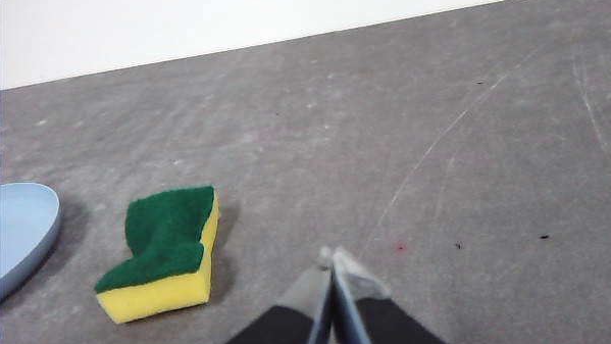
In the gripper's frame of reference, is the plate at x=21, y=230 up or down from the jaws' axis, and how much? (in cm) 12.1cm down
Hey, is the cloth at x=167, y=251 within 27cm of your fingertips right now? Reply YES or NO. YES
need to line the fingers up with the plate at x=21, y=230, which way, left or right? left
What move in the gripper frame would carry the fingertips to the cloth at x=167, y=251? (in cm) 10.7cm left, then 8.2cm down, then 14.4cm forward
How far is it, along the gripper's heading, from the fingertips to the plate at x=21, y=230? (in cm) 24.6cm
